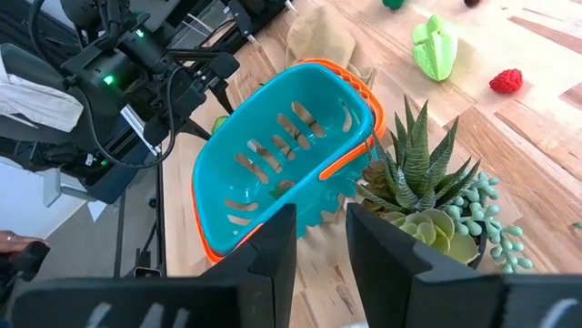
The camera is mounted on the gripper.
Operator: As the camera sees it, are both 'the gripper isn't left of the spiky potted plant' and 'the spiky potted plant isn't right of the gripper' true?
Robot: no
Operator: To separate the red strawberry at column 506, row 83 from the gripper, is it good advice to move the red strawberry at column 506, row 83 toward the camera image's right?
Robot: yes
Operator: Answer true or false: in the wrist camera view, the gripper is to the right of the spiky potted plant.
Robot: false
